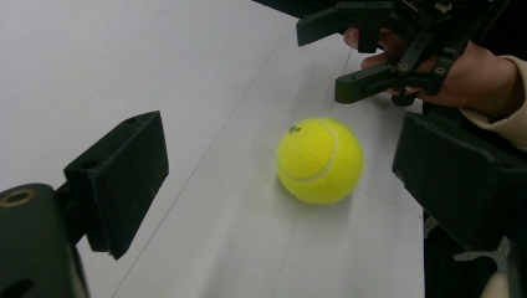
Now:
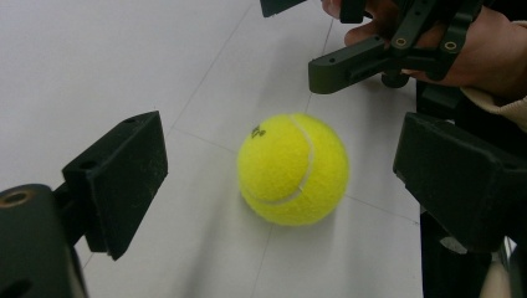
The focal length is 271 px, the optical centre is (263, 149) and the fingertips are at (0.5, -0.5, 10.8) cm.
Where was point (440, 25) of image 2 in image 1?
[436, 56]
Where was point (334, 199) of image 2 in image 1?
[352, 181]
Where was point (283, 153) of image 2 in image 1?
[315, 142]
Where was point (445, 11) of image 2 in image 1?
[439, 44]
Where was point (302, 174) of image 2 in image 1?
[328, 158]
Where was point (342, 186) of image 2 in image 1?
[358, 172]
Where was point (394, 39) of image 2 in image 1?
[399, 64]
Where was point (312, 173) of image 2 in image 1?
[336, 158]
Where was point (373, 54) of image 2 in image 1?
[383, 74]
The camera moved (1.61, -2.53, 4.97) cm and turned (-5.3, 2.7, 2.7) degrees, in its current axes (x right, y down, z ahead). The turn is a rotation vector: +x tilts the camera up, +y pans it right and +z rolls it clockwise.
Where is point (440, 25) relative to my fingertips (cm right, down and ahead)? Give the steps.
In image 1: (436, 56)
Lens distortion: small
With the camera's turn undone = (436, 56) rotated by (5.3, -2.7, -2.7) degrees = (419, 22)
Shift in x = 419 - 440 = -21 px
Pixels from centre = 419 - 263 = 156 px
Depth = (focal length * move right - pixels from centre * move ahead) / shift = (271 * 1.61 - 156 * 4.97) / (-21) = (436.31 - 775.32) / (-21) = -339.01 / (-21) = 16.1 cm
Right of the camera ~ 10.7 cm
Down from the camera ~ -7.5 cm
Offset = (right, down, depth) - fingertips = (10.7, -7.5, 16.1) - (0.5, -0.5, 10.8) = (10.2, -7.0, 5.3) cm
Would closing now pinch that exact spot? no
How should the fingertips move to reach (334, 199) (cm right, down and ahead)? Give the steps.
In image 1: (352, 181)
Lens distortion: small
With the camera's turn undone = (352, 181) rotated by (5.3, -2.7, -2.7) degrees = (338, 152)
Shift in y = 152 - 199 = -47 px
Pixels from centre = 152 - 149 = 3 px
Depth = (focal length * move down - pixels from centre * move ahead) / shift = (271 * (-2.53) - 3 * 4.97) / (-47) = (-685.63 - 14.91) / (-47) = -700.54 / (-47) = 14.9 cm
Right of the camera = (x - centre x) * depth / focal length = (334 - 263) * 14.9 / 271 = 3.9 cm
Down from the camera = (y - centre y) * depth / focal length = (199 - 149) * 14.9 / 271 = 2.7 cm
Offset = (right, down, depth) - fingertips = (3.9, 2.7, 14.9) - (0.5, -0.5, 10.8) = (3.4, 3.2, 4.1) cm
Would closing now pinch that exact spot? no
